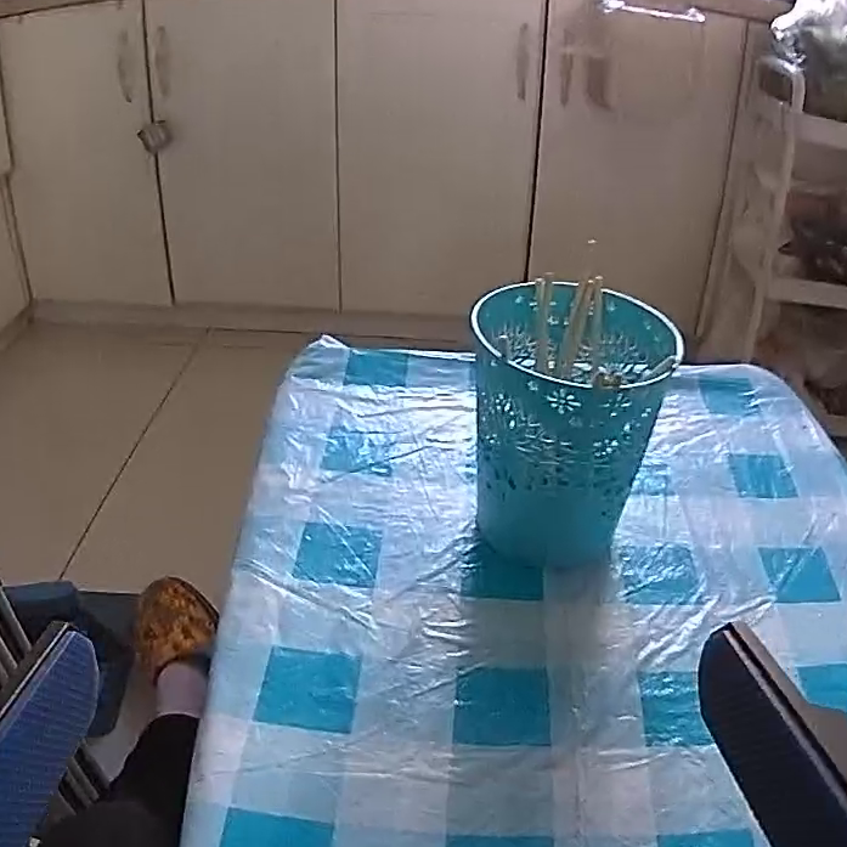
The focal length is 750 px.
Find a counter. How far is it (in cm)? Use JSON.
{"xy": [519, 796], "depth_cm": 35.4}
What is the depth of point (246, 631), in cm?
44.5
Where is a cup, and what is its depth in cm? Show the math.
Pixel: (570, 433)
Edges: (476, 425), (654, 425)
Apparent span = 654 - 476 = 178 px
Actual span ≈ 10.9 cm
Distance from the camera = focal length · actual span / apparent span = 750 · 10.9 / 178 = 45.9 cm
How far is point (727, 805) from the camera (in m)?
0.34
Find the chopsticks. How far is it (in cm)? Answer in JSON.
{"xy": [575, 329], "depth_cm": 49.4}
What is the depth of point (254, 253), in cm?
147.8
